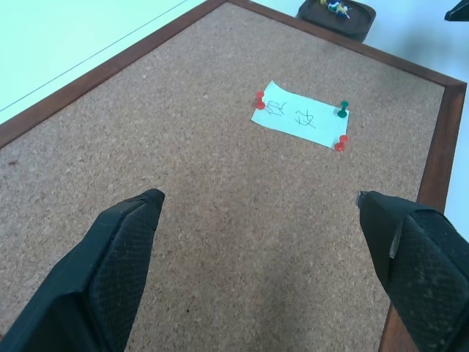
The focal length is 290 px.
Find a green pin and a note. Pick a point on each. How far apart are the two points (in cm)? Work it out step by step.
Green pin: at (342, 114), depth ≈ 24.5 cm
Note: at (305, 117), depth ≈ 24.2 cm
Difference in the image plane ≈ 3.3 cm
Depth difference = 24.5 − 24.2 = 0.3 cm
Distance = √(difference in the image plane² + depth difference²) = √(3.3² + 0.3²) = 3.3 cm
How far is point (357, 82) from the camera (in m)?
0.278
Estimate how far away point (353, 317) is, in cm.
15.5
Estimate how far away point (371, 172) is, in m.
0.215
